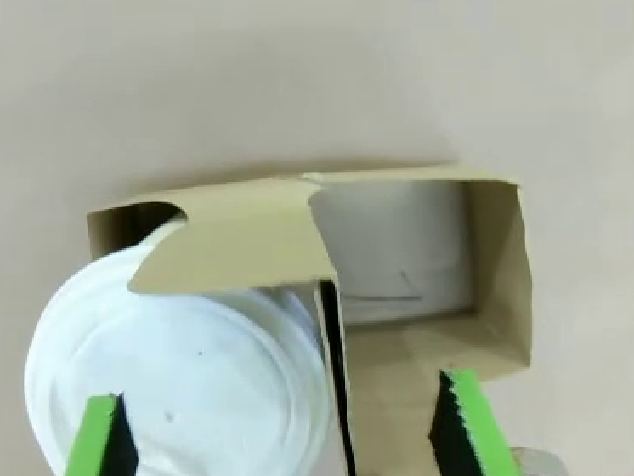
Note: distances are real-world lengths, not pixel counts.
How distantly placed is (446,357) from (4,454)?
10.94 inches

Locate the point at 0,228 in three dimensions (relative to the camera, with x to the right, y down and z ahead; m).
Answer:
(-0.182, -0.006, 0.325)

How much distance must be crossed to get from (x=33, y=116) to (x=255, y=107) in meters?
0.127

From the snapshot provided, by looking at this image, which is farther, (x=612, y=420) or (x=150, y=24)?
(x=612, y=420)

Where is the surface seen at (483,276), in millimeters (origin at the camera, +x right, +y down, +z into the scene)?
(90, 20, 325)

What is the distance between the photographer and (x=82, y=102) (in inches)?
12.60

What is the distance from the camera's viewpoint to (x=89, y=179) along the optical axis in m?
0.326

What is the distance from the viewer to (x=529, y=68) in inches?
13.13

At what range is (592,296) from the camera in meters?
0.352

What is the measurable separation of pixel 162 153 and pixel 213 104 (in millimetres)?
39

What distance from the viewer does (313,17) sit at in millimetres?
323

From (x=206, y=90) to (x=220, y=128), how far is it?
0.072 ft

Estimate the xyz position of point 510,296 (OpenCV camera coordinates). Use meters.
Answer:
(0.093, 0.027, 0.285)

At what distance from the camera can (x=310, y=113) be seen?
329 mm

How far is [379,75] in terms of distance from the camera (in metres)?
0.329

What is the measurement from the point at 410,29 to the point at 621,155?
148 millimetres

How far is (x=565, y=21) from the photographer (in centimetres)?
33.1

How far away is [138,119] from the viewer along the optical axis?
12.73 inches

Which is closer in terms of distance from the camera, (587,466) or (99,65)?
(99,65)

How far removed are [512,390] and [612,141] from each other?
0.528ft
